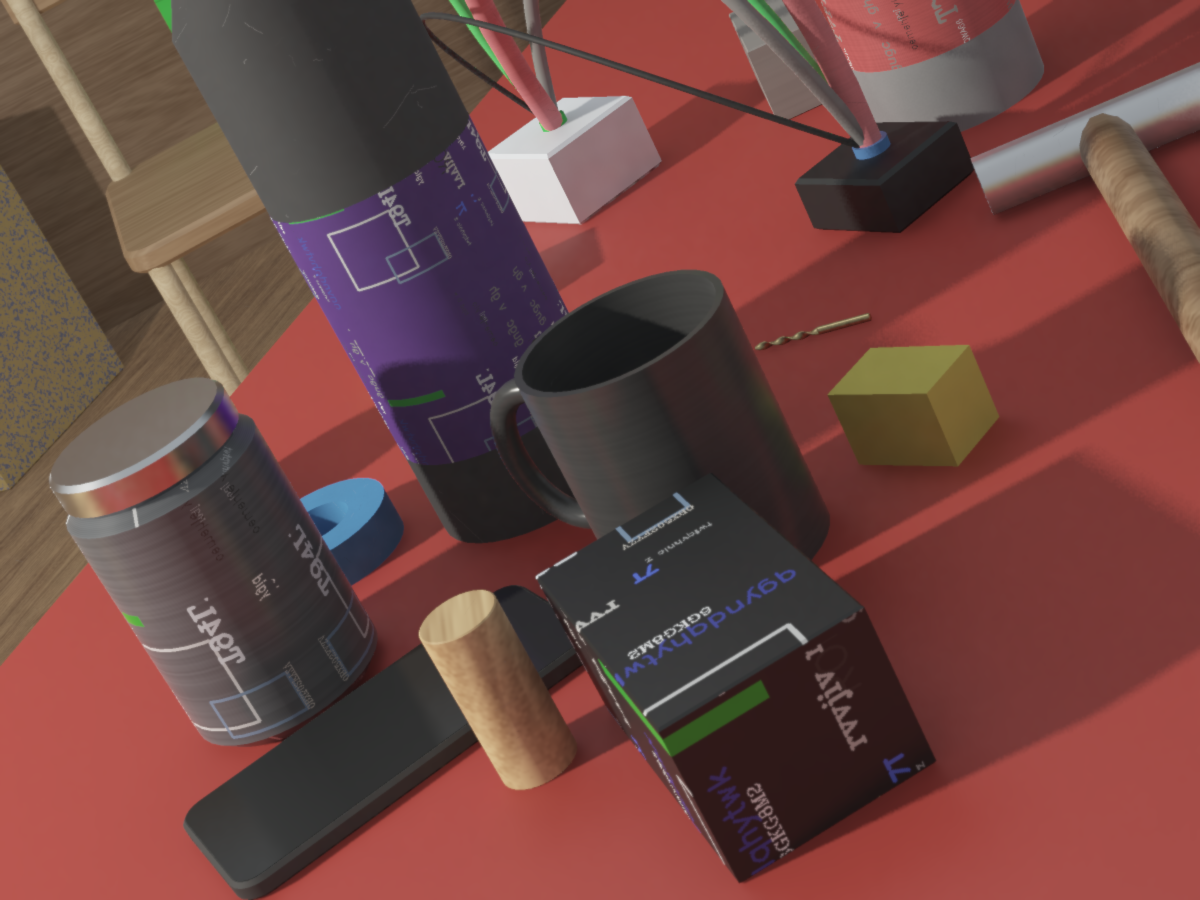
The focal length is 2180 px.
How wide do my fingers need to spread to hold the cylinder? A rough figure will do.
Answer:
about 0.03 m
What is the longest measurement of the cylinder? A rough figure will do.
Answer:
about 0.07 m
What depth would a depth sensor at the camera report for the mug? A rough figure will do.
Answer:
about 0.73 m
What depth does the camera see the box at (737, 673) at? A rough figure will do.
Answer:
about 0.62 m
